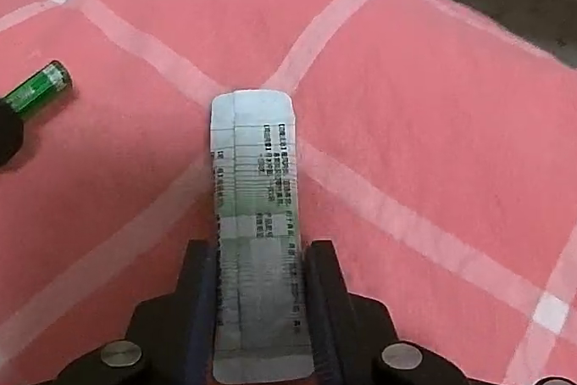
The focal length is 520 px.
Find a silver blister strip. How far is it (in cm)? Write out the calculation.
Location: (260, 225)
Opposite edges: (217, 237), (299, 236)
Size in pixels = √((299 - 217)² + (237 - 236)²) = 82 px
Real size ≈ 2.0 cm
Depth = focal length × real size / size in pixels = 520 × 2.0 / 82 = 12.7 cm
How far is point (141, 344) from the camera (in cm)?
8.2
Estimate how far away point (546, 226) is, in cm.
13.0
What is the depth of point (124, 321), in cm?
11.5
